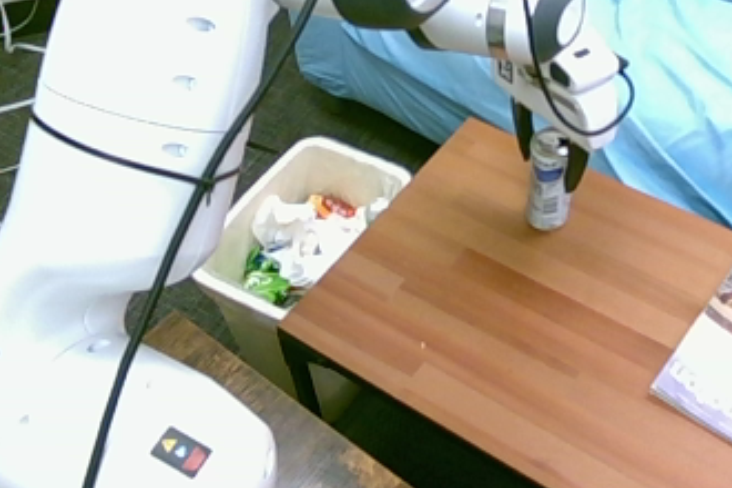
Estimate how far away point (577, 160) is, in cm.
105.5
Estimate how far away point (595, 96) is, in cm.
96.5
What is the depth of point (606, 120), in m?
0.981
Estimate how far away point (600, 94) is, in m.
0.967
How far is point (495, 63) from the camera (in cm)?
111.0
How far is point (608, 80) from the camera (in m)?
0.976
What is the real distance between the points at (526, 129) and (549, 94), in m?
0.104
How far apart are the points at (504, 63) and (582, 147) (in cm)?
14.6
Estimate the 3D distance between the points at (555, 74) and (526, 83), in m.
0.096
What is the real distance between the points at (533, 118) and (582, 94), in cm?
16.5
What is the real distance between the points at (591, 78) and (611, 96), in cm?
3.7
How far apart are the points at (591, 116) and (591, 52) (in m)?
0.070
